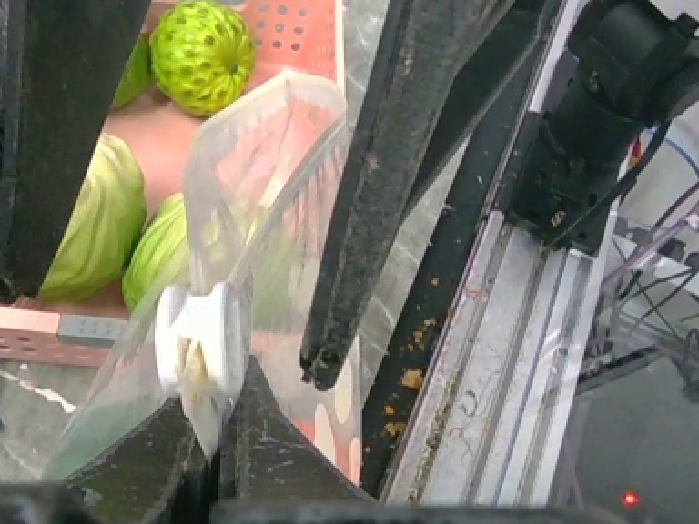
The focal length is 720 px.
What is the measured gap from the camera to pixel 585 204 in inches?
21.46

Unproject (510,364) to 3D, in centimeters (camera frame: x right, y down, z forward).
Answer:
(10.3, 6.7, 47.6)

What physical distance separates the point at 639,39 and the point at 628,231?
22.9 centimetres

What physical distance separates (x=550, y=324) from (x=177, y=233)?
0.27m

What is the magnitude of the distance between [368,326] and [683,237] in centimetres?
66.9

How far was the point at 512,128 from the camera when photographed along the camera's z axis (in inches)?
23.59

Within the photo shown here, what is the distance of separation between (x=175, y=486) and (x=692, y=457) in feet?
3.19

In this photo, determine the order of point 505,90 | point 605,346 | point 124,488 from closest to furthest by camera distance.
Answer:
point 124,488
point 505,90
point 605,346

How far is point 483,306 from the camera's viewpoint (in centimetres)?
49.6

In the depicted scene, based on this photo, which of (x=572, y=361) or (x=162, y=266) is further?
(x=572, y=361)

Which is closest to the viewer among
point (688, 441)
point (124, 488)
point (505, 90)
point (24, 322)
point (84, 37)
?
point (124, 488)

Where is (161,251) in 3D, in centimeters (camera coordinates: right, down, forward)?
(-10.0, -0.5, 36.9)

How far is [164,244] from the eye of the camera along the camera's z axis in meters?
0.37

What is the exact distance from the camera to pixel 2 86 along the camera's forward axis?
3.21 inches

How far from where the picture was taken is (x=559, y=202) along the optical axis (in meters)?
0.54

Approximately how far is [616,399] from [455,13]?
0.99m

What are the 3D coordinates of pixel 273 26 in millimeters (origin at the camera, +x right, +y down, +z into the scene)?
(-57, -176, 534)

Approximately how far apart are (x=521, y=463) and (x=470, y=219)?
0.19 metres

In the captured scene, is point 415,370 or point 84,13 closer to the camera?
point 84,13

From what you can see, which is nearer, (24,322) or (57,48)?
(57,48)

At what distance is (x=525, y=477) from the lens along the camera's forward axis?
0.44m

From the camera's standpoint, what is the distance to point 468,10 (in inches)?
3.28

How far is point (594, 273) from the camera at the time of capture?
20.84 inches
